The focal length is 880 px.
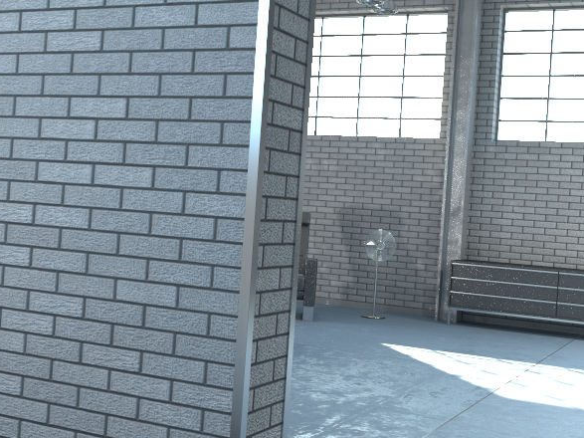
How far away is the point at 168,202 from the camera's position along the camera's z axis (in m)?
2.73

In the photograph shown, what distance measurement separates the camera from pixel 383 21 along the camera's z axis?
1044 cm

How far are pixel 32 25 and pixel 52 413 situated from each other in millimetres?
1291

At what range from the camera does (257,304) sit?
2.64 meters

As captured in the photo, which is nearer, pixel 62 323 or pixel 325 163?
pixel 62 323

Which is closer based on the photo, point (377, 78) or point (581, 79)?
point (581, 79)

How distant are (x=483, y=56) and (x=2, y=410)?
7.75 m

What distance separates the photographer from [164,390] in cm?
272

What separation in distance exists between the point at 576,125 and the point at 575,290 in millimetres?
1878

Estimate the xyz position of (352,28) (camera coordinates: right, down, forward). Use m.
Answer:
(0.74, -2.31, 10.63)

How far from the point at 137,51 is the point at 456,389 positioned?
3.77 meters

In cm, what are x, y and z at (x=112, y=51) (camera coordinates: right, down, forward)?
(-57, -54, 284)

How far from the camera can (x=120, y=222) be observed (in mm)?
2810

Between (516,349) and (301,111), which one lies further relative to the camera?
(516,349)

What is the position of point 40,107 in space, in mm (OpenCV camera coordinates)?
(-837, -373, 2969)

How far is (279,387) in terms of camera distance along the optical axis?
9.21 feet

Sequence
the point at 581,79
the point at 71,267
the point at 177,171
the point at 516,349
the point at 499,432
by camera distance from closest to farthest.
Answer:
the point at 177,171 → the point at 71,267 → the point at 499,432 → the point at 516,349 → the point at 581,79

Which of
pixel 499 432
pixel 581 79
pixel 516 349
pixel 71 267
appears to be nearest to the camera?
pixel 71 267

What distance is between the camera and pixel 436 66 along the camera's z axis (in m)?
10.1

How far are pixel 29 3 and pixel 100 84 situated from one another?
0.42 metres

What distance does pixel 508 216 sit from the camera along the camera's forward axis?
952 centimetres

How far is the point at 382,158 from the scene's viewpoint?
10203 millimetres

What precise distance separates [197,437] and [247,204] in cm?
72
